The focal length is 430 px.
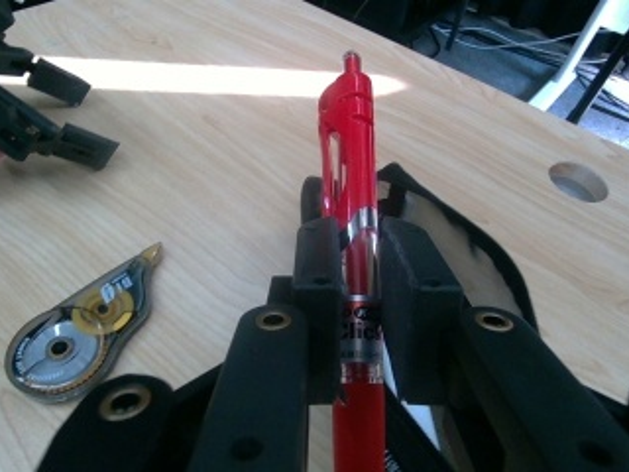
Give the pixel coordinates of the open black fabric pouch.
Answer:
[449, 240]

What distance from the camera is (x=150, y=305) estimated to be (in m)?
0.25

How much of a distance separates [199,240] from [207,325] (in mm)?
63

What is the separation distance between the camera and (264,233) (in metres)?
0.29

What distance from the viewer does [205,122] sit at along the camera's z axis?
363mm

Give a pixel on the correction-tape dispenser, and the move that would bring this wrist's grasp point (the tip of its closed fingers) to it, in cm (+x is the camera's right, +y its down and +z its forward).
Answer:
(77, 329), offset (-13.3, 4.2, 11.0)

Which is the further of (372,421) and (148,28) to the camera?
(148,28)

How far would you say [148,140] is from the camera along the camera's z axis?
34.1cm

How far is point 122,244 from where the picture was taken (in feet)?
0.90

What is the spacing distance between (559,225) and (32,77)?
16.66 inches

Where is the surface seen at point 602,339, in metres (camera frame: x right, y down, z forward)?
(0.181, 0.065, 0.266)

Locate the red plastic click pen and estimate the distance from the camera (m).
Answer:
[348, 148], 0.129 m

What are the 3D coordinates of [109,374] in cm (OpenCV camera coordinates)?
(-10.7, 7.2, 22.2)

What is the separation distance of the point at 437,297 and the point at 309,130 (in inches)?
12.29

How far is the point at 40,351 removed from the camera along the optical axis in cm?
21.2

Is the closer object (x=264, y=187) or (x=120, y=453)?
(x=120, y=453)

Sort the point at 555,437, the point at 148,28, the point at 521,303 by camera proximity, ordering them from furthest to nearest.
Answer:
the point at 148,28 > the point at 521,303 > the point at 555,437

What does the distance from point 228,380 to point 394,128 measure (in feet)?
1.17

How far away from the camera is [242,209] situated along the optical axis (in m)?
0.30

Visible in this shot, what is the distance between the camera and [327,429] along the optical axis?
216 mm
